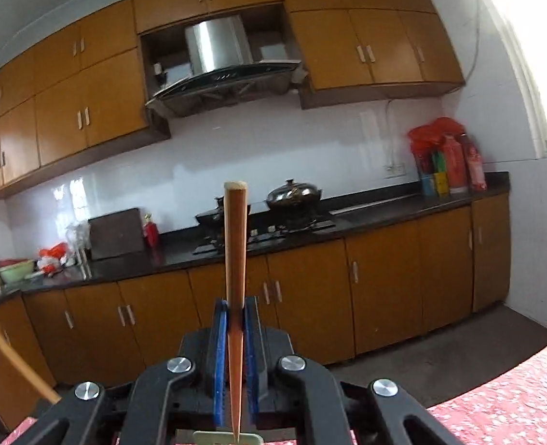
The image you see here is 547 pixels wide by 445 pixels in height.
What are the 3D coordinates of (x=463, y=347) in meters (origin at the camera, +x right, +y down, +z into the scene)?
(1.091, 0.670, 1.315)

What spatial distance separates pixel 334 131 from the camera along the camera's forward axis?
6.229 feet

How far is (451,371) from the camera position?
1.169 metres

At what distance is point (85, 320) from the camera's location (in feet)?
4.439

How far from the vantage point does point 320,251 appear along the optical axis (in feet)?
4.551

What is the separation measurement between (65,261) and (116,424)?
2257mm

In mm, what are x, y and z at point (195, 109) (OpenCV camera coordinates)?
(-479, -716, 1748)

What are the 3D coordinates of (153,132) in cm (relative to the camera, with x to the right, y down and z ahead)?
(-68.8, -53.1, 158.4)

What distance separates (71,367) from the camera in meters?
1.389

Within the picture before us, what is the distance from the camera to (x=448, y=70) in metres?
1.531

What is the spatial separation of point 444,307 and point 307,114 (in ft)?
4.815

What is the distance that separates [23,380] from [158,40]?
228.5 centimetres

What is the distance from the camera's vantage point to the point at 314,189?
5.188 ft

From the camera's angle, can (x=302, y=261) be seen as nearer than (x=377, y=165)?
Yes

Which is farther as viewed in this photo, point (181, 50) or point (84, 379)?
point (181, 50)

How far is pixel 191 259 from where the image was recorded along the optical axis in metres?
1.366

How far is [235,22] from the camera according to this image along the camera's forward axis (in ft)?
4.915

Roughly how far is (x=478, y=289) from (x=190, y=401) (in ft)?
6.326

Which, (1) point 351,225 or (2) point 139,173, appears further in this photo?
(2) point 139,173

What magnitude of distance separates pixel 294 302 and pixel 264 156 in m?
0.954

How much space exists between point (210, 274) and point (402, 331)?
3.566 ft
